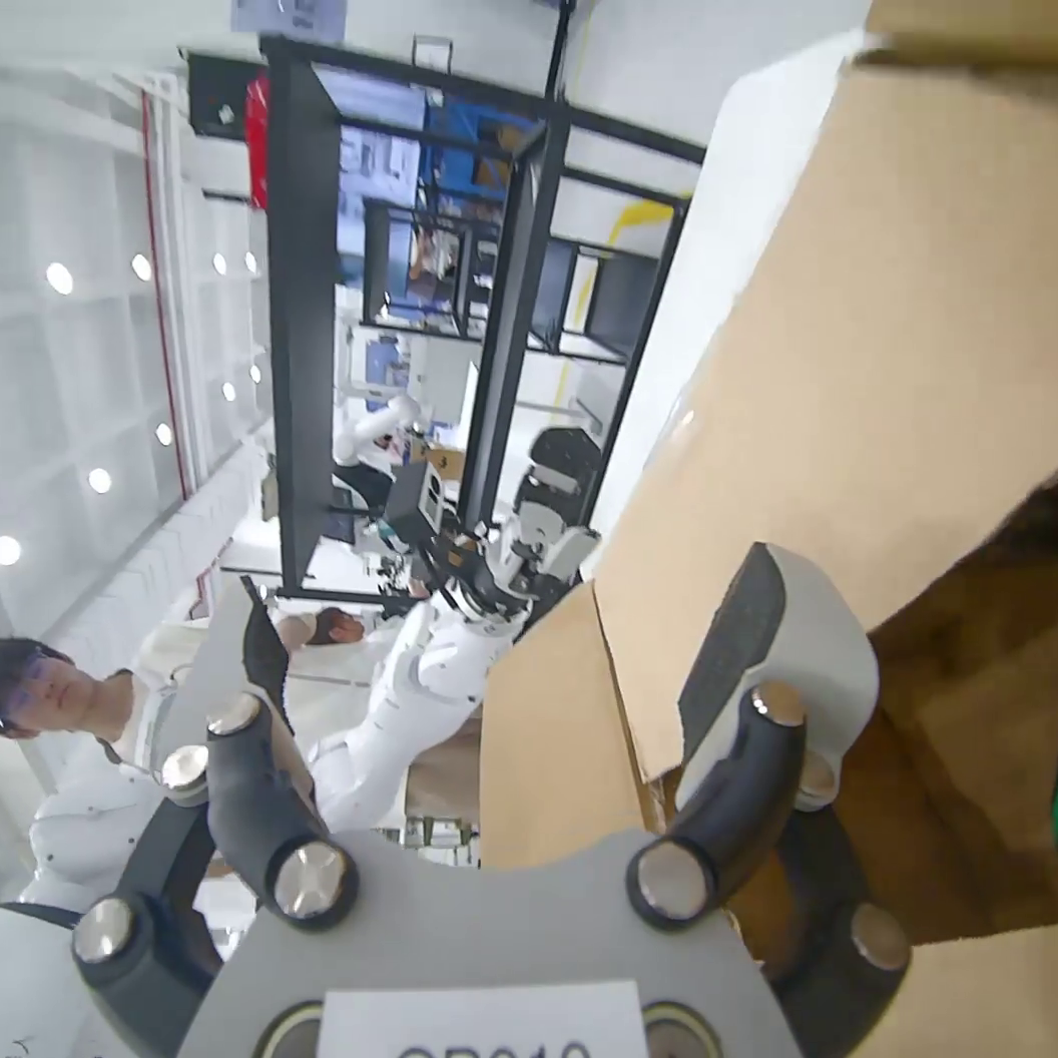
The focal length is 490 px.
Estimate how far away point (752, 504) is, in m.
0.163
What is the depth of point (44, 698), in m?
0.872
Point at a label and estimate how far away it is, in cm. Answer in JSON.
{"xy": [553, 1019], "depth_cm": 5.1}
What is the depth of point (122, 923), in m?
0.060
